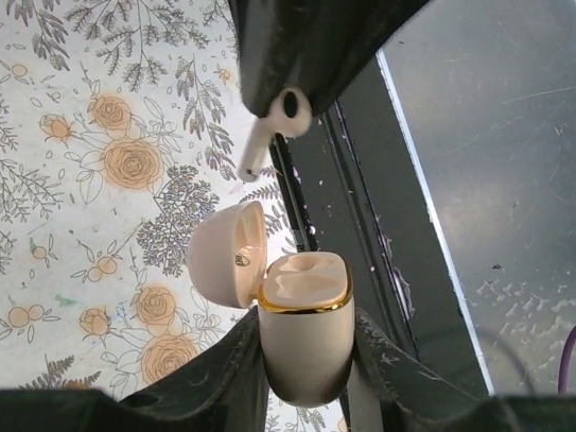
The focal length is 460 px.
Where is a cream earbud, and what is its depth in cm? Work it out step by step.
Pixel: (286, 121)
Opposite edges: (239, 166), (306, 98)
Size in pixels = √((306 − 239)² + (166 − 98)²) = 95 px
Physical size ≈ 2.9 cm
Depth = focal length × physical size ÷ size in pixels = 460 × 2.9 ÷ 95 = 14.0 cm
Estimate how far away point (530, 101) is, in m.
0.513
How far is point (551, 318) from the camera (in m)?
0.452
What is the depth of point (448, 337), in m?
0.399
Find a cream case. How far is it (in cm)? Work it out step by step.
Pixel: (299, 291)
Opposite edges: (221, 210), (347, 377)
Size in pixels = √((347 − 221)² + (377 − 210)²) = 209 px
Physical size ≈ 4.9 cm
Depth = focal length × physical size ÷ size in pixels = 460 × 4.9 ÷ 209 = 10.8 cm
